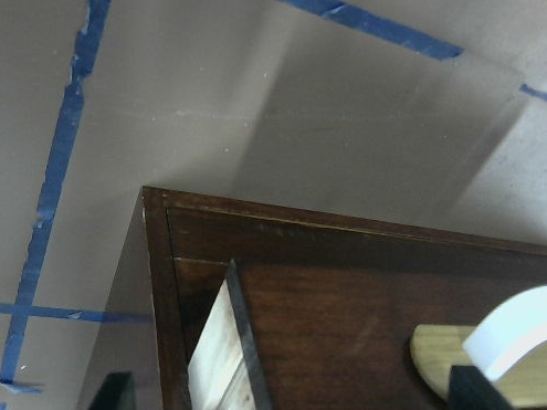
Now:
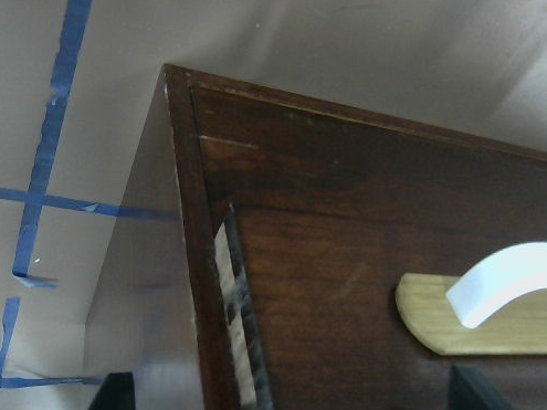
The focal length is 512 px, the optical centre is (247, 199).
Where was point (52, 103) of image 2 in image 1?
[38, 225]
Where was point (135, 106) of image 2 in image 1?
[116, 223]
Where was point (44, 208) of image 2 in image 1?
[30, 318]
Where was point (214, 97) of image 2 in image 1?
[189, 217]
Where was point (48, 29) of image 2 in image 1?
[34, 164]
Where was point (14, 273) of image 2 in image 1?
[1, 380]
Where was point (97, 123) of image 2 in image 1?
[81, 240]
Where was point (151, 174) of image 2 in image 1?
[131, 292]
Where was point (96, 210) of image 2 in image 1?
[81, 317]
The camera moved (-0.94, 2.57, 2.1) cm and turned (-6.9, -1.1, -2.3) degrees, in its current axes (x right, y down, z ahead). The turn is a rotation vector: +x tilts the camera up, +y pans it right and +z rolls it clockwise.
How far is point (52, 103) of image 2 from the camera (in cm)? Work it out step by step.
Match in image 1: (38, 225)
Lens distortion: small
With the camera's turn undone = (38, 225) rotated by (6.9, 1.1, 2.3) degrees = (49, 155)
Disparity in y = 155 - 103 = 52 px
Pixels from centre = 155 - 199 = -44 px
Depth = (focal length * move down - pixels from centre * move ahead) / disparity = (512 * 2.57 - (-44) * 2.1) / 52 = (1315.84 - (-92.4)) / 52 = 1408.24 / 52 = 27.1 cm
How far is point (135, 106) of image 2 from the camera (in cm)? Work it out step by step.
Match in image 1: (116, 223)
Lens distortion: small
With the camera's turn undone = (116, 223) rotated by (6.9, 1.1, 2.3) degrees = (127, 156)
Disparity in y = 156 - 106 = 50 px
Pixels from centre = 156 - 199 = -43 px
Depth = (focal length * move down - pixels from centre * move ahead) / disparity = (512 * 2.57 - (-43) * 2.1) / 50 = (1315.84 - (-90.3)) / 50 = 1406.14 / 50 = 28.1 cm
